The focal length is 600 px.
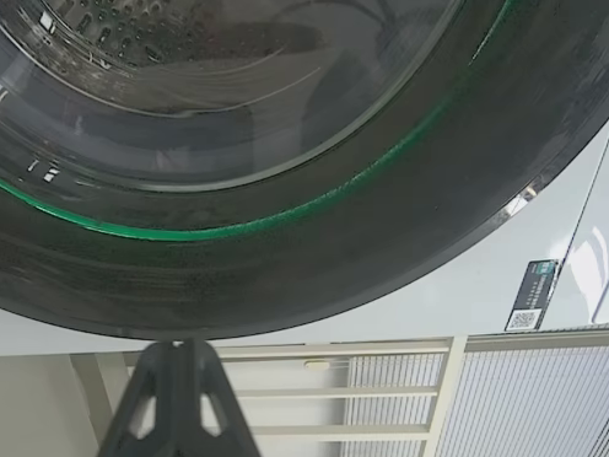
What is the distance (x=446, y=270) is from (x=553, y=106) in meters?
0.14

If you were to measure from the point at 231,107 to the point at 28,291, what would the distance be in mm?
171

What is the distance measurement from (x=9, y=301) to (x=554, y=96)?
326 millimetres

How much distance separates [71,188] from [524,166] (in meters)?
0.25

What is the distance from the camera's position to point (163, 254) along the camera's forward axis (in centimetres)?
36.4

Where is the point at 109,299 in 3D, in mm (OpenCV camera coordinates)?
(-123, 45, 367)

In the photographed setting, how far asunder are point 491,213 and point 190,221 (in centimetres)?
16.8

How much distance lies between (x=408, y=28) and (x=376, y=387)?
1.39 meters

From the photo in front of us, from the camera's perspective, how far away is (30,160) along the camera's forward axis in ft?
1.10

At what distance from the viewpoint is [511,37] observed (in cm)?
32.5

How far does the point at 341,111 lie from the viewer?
0.36m

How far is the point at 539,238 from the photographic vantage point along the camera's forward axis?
16.67 inches

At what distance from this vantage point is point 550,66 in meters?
0.33

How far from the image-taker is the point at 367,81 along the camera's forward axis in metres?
0.36

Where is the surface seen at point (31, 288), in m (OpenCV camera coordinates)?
(-0.169, 0.037, 0.349)

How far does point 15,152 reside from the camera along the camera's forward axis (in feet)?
1.08

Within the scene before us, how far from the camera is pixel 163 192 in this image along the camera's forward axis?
1.177ft

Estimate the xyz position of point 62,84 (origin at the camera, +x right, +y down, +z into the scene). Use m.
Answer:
(-0.147, -0.090, 0.350)
